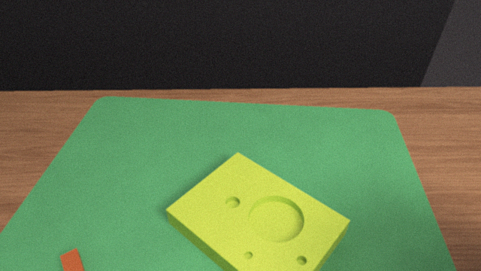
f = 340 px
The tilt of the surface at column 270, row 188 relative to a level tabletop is 0°.
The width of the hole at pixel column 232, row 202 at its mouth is 1 centimeter.
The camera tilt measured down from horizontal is 41°.
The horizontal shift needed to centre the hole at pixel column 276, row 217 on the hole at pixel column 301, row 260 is 4 centimeters.
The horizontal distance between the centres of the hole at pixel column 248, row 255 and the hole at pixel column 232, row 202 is 5 centimeters.
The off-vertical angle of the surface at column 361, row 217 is 90°.
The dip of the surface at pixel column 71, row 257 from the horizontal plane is 0°.
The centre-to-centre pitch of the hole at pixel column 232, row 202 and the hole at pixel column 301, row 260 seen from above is 7 centimeters.
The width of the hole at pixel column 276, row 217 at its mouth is 4 centimeters.
